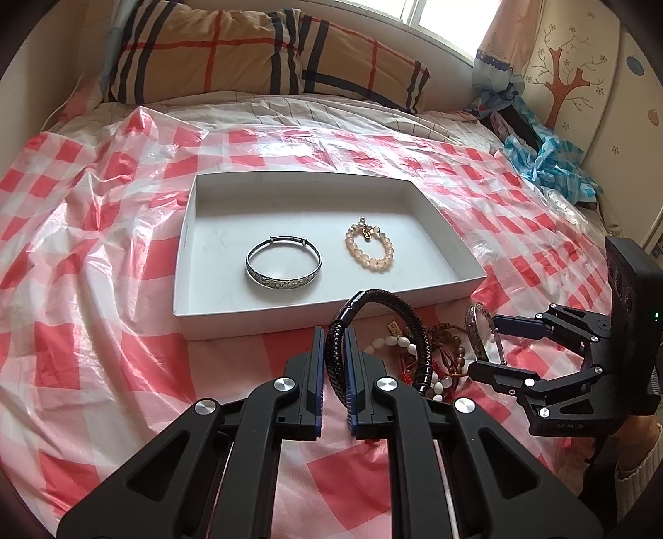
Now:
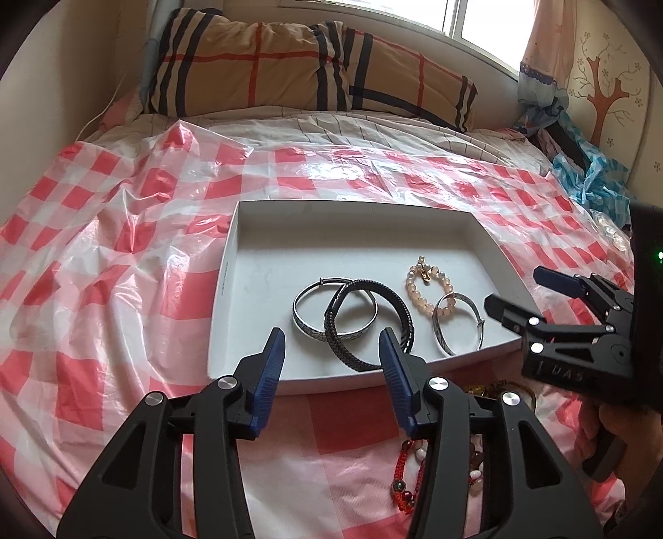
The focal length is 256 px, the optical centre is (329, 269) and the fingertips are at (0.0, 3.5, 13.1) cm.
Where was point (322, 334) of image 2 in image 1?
[271, 281]
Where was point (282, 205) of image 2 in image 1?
[235, 176]
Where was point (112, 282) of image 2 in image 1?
[83, 253]
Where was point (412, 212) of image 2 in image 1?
[354, 180]
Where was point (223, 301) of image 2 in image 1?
[185, 257]
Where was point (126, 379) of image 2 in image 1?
[100, 337]
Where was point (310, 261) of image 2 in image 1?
[262, 223]
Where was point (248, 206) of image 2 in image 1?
[205, 179]
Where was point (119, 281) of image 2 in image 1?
[90, 252]
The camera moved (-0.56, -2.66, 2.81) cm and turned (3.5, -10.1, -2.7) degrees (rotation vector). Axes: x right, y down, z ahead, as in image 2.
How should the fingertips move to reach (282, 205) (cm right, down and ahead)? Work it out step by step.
Same point in image 1: (235, 176)
Lens distortion: too large to triangulate
Estimated depth ~ 25.6 cm
Right of the camera ~ -4.9 cm
Down from the camera ~ -6.7 cm
Offset = (right, down, depth) - fingertips = (-4.9, -6.7, 25.6) - (0.0, 3.5, 13.1) = (-4.9, -10.2, 12.5) cm
Would closing now pinch that exact spot? no
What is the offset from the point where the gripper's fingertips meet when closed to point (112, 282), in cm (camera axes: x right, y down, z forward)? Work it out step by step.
Same point in image 1: (83, 253)
Lens distortion: too large to triangulate
Estimated depth ~ 16.8 cm
Right of the camera ~ -19.7 cm
Down from the camera ~ 1.2 cm
Offset = (right, down, depth) - fingertips = (-19.7, 1.2, 16.8) - (0.0, 3.5, 13.1) = (-19.7, -2.3, 3.7) cm
Would closing now pinch that exact spot? no
